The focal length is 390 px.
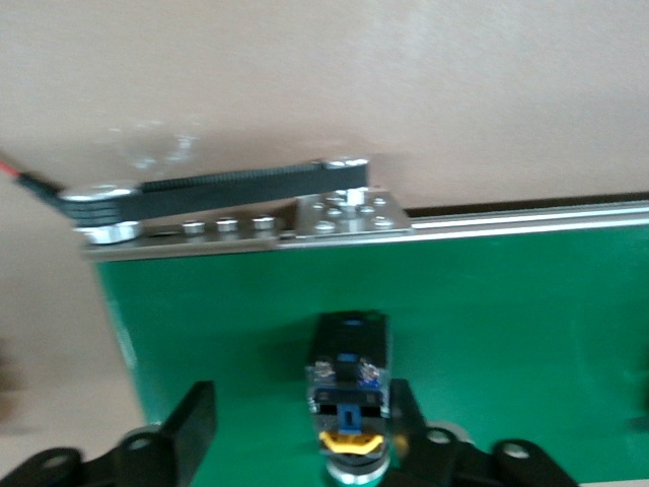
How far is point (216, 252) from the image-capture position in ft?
0.522

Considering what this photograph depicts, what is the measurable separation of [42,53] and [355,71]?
15.3 cm

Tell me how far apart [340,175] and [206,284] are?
0.248ft

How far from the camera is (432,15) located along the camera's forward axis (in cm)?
19.0

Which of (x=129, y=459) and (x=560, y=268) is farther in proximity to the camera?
(x=560, y=268)

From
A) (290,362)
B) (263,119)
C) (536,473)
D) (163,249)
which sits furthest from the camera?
(263,119)

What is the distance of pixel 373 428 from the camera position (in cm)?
16.1

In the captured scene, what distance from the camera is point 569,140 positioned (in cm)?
21.5

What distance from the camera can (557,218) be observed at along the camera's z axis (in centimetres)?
16.6

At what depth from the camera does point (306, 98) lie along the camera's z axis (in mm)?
202

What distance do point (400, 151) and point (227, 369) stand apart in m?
0.142

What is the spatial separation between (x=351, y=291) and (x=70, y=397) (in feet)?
0.742

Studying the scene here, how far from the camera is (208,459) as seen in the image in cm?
20.0

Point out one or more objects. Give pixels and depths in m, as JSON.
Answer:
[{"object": "yellow-capped button", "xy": [348, 377], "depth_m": 0.152}]

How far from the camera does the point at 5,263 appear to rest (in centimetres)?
22.9

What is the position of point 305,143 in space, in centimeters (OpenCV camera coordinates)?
(-1.2, -5.6, 21.0)

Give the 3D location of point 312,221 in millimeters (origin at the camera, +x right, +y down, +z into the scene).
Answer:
(-7, -12, 173)

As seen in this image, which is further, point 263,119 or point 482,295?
point 263,119
